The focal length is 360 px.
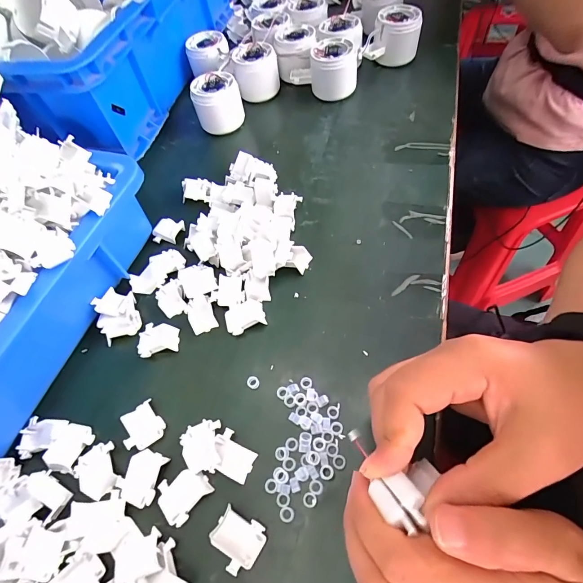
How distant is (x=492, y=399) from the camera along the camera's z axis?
16.8 cm

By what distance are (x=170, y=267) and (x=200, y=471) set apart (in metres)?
0.185

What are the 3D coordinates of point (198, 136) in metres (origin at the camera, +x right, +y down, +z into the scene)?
(-0.120, -0.200, 0.458)

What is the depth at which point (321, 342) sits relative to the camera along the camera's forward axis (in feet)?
0.962

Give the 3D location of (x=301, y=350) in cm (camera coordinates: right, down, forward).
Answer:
(0.8, 4.9, 29.2)

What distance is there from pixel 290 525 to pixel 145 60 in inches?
19.62

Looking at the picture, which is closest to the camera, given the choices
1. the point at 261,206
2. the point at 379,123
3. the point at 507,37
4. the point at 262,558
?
the point at 262,558

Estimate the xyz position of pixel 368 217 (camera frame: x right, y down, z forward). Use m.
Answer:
(0.078, -0.075, 0.357)

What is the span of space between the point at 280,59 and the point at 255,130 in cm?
10.2

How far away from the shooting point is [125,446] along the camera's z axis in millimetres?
262

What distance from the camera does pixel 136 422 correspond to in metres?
0.267

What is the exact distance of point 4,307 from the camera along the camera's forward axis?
9.53 inches

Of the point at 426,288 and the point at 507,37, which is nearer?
the point at 426,288

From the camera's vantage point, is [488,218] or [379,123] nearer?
[379,123]

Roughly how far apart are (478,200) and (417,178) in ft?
1.324

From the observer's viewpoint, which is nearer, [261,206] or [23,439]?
[23,439]

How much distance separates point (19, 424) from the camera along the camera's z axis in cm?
27.6

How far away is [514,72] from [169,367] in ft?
2.417

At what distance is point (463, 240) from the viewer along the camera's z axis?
89.4 centimetres

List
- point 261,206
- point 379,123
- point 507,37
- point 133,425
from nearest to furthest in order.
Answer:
point 133,425 < point 261,206 < point 379,123 < point 507,37

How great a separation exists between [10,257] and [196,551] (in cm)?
23.5

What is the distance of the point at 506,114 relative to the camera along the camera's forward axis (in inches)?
25.15

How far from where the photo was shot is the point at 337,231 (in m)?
0.352
